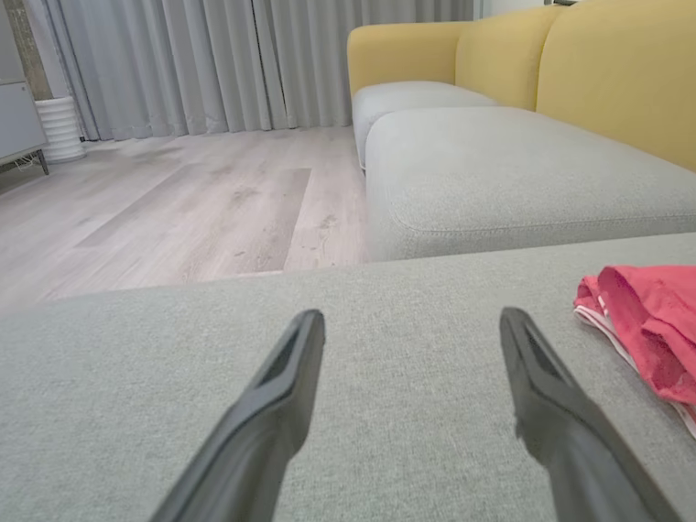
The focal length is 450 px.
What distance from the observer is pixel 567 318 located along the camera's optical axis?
0.889ft

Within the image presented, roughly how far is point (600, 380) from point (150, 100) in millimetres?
3886

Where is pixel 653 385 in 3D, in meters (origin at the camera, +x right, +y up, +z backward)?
(0.147, -0.060, -0.194)

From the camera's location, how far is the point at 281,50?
339.1 cm

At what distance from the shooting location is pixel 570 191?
599mm

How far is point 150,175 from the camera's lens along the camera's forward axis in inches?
98.01

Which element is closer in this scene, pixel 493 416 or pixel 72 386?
pixel 493 416

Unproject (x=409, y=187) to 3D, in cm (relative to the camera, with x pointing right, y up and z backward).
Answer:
(9.8, 11.6, -70.2)

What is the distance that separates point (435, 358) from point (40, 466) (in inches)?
8.07

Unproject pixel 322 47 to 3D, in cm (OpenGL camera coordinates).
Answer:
(-17.2, 155.6, -337.2)

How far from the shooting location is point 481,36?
2.046 meters

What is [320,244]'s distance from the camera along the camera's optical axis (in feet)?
4.613

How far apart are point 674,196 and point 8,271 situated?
67.39 inches

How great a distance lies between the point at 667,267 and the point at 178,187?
7.264 feet

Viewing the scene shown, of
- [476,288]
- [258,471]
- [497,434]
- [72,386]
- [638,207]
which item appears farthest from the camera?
[638,207]

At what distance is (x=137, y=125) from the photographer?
3.617 meters

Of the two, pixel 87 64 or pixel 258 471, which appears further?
pixel 87 64

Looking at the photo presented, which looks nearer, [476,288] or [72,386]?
[72,386]

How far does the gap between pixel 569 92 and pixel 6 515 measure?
4.787ft

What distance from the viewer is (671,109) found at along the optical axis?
81.6 centimetres

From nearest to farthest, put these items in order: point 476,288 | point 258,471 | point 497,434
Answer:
point 258,471
point 497,434
point 476,288

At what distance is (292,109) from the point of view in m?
3.552

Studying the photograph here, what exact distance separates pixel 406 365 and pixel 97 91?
3967 millimetres
